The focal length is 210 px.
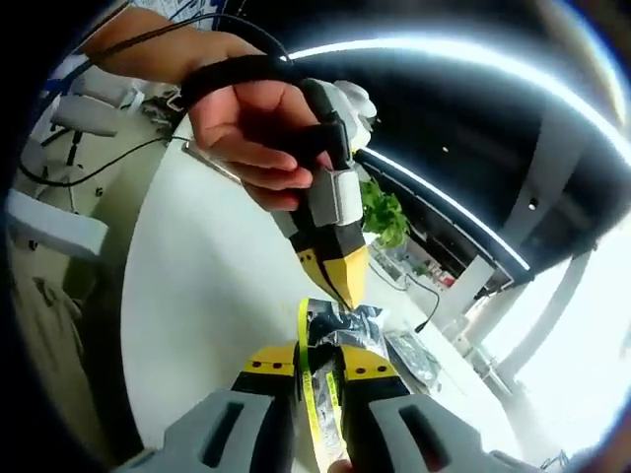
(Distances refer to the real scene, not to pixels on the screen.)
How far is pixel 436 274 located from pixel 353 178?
228.36 inches

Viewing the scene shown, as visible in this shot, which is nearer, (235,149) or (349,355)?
(349,355)

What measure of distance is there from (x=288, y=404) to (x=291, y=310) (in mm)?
137

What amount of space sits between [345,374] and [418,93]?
316.1 cm

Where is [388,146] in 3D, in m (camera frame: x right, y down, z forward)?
(1.308, -2.049, 3.965)

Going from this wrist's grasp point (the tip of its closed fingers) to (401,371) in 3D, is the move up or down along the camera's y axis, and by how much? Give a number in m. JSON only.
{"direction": "down", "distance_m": 0.126}

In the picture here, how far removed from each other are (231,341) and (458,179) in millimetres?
3900

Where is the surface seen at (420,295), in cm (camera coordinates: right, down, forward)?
(54.4, 30.6, 110.9)

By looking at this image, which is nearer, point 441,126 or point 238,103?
point 238,103

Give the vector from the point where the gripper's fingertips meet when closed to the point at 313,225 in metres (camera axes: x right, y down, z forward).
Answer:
(-0.021, -0.068, 0.021)

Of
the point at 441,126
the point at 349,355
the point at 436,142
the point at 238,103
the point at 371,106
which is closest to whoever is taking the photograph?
the point at 349,355

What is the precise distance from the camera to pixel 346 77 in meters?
2.84

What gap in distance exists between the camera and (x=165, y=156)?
0.733ft

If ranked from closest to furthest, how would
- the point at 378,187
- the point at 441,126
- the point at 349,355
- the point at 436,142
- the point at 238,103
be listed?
the point at 349,355 → the point at 238,103 → the point at 378,187 → the point at 441,126 → the point at 436,142

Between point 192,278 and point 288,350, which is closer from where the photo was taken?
point 288,350

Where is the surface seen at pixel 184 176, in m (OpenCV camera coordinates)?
(-0.201, -0.093, 0.233)

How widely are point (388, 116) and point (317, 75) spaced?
1793mm

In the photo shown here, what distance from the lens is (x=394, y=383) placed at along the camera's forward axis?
6.7cm

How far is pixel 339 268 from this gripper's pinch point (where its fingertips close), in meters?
0.04

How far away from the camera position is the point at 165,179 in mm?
187

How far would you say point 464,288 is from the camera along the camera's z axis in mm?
4328

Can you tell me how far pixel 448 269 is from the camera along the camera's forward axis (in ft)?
16.22

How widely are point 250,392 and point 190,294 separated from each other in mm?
89

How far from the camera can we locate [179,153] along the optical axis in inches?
10.90

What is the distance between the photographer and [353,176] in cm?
13.0

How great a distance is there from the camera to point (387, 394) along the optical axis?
6.0 cm

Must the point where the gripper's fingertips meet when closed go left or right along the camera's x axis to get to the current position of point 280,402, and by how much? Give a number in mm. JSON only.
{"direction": "left", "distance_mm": 29}
